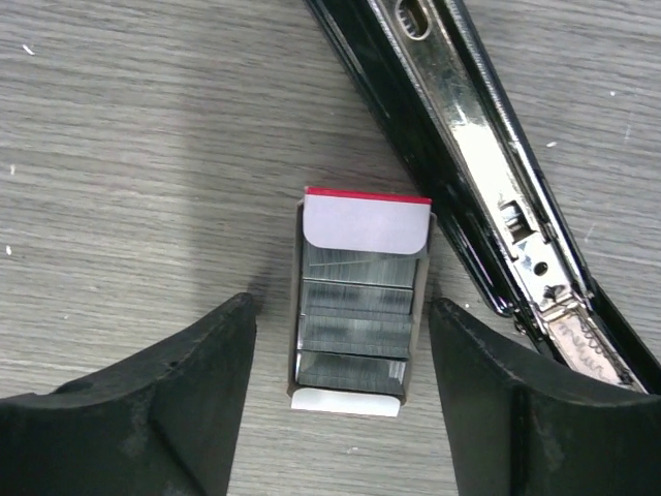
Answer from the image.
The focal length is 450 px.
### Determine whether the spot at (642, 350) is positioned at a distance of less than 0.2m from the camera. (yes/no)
Yes

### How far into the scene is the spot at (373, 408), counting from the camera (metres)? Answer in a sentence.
The range from the camera to the spot at (373, 408) is 0.143m.

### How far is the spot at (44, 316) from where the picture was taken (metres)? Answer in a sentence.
The camera is separated from the spot at (44, 316) by 0.156m.

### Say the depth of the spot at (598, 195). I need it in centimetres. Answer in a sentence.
From where the picture was taken, the spot at (598, 195) is about 13.6cm away.

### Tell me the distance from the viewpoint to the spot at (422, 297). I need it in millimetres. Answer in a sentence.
The spot at (422, 297) sits 136mm from the camera.

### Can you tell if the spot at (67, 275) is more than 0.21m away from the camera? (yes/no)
No

